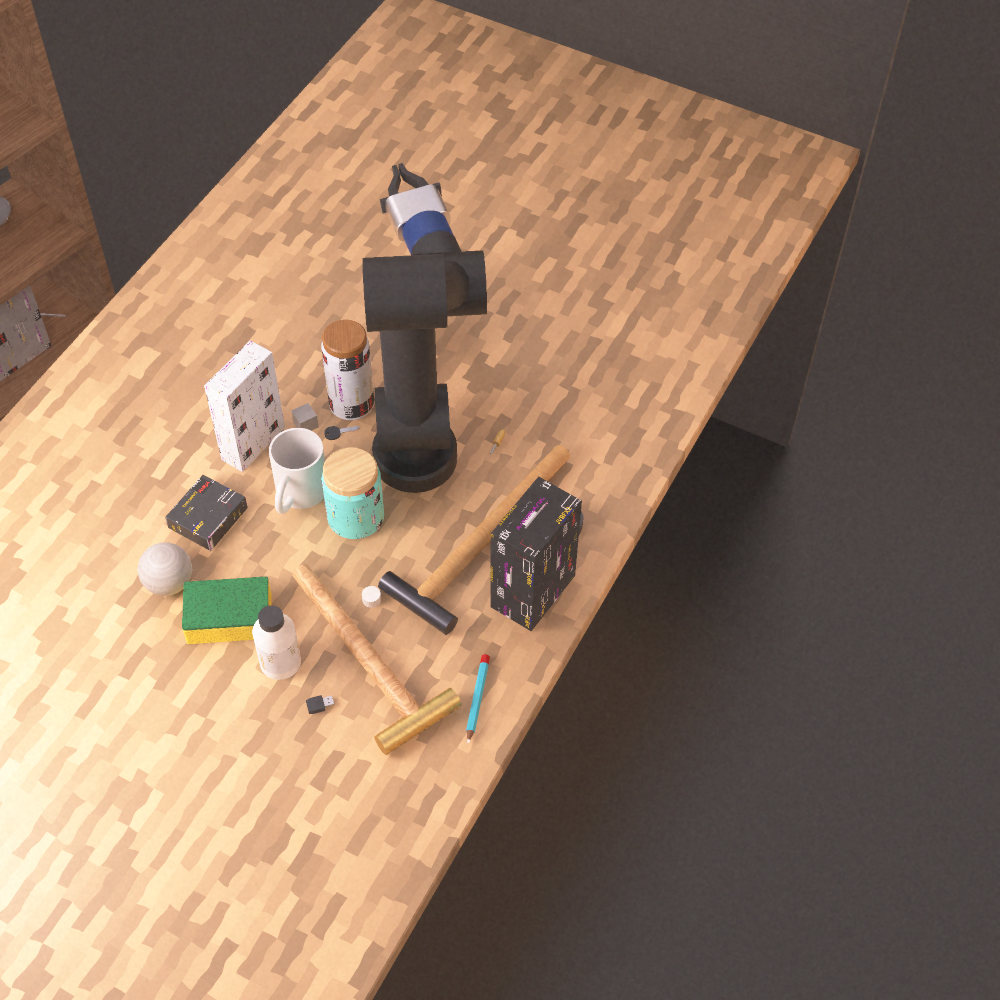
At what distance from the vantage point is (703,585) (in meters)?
2.927

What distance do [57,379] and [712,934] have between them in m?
1.361

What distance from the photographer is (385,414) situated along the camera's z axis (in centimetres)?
199.3

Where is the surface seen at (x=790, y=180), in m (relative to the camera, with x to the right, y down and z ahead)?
(0.456, -0.501, 2.432)

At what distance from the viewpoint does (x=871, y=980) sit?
2501mm

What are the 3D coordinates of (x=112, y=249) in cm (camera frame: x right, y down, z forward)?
(-85.3, -55.1, 341.2)

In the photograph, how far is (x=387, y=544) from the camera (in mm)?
2035

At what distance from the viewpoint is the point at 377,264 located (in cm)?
178.8

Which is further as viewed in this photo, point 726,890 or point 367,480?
point 726,890

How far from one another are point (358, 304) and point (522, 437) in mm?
341

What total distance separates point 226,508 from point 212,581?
0.400ft

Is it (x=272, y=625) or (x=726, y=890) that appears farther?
(x=726, y=890)

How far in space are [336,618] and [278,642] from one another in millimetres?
109

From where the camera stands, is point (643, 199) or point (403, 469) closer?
point (403, 469)

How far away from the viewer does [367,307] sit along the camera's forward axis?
178.0 cm

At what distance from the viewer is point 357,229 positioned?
93.03 inches

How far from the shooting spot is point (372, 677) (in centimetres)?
190.5
